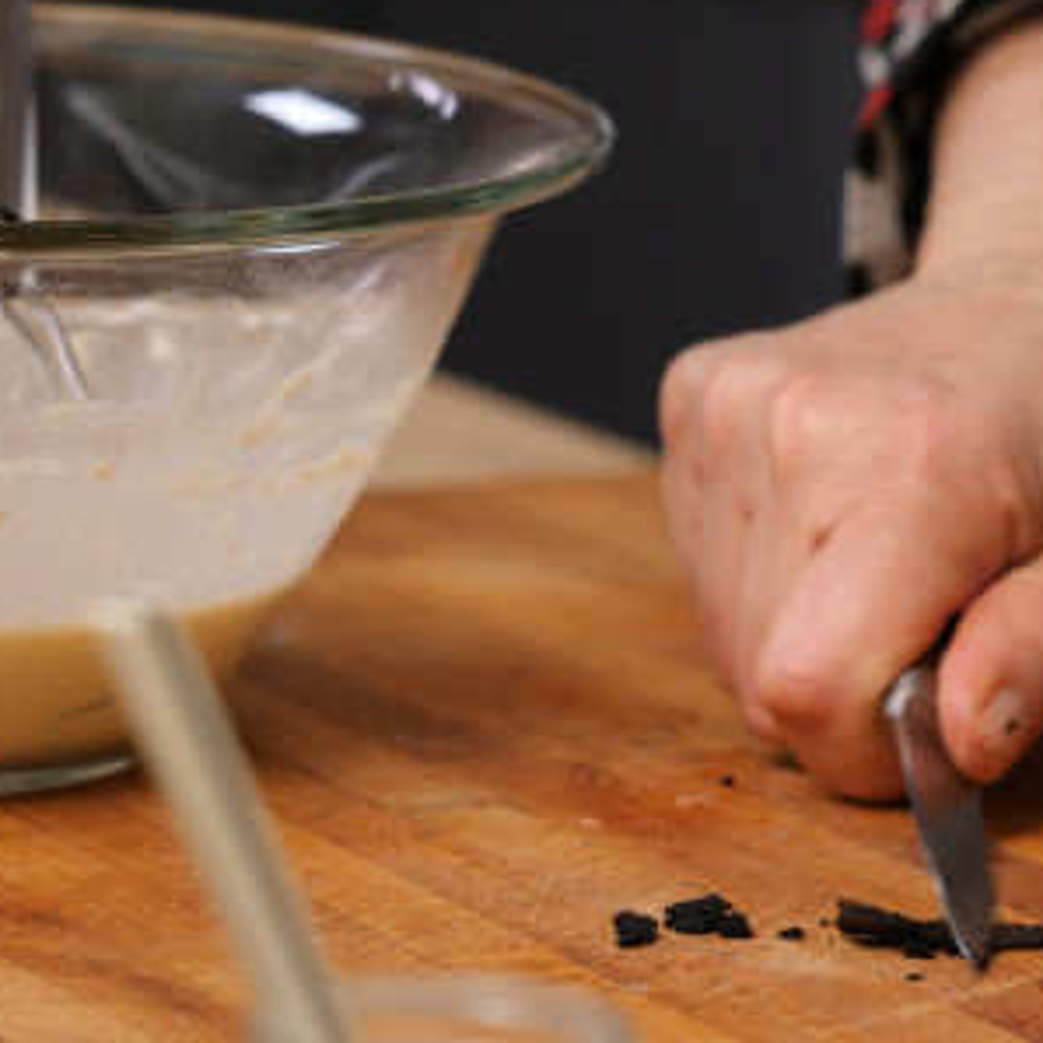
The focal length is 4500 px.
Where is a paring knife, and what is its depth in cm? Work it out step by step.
Pixel: (943, 813)
Opposite edges: (904, 673), (985, 967)
Size in pixels = √((985 - 904)² + (967 - 673)²) = 305 px
Real size ≈ 5.5 cm
Distance from the camera = focal length × real size / size in pixels = 4500 × 5.5 / 305 = 81.1 cm
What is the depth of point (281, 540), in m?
0.837
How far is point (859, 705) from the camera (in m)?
0.823
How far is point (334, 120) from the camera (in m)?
0.912
